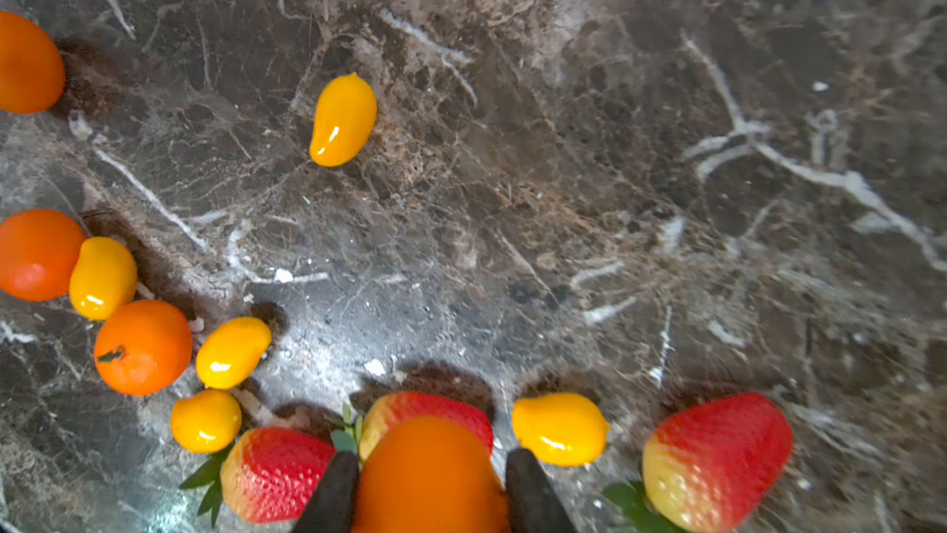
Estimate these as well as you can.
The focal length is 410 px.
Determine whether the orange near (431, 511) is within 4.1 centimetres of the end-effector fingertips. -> yes
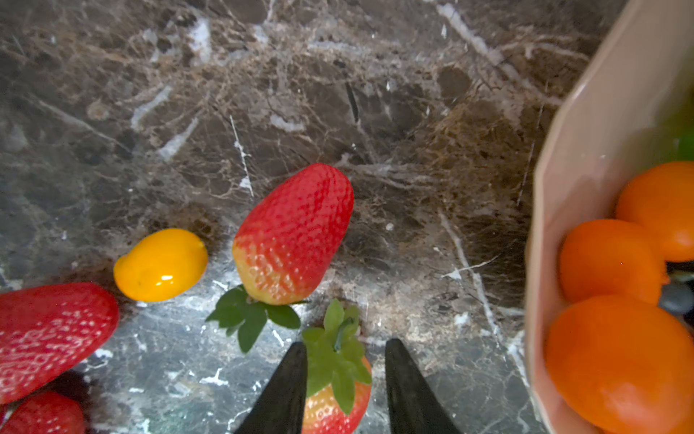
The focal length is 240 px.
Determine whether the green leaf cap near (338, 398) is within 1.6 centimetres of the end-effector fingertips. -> no
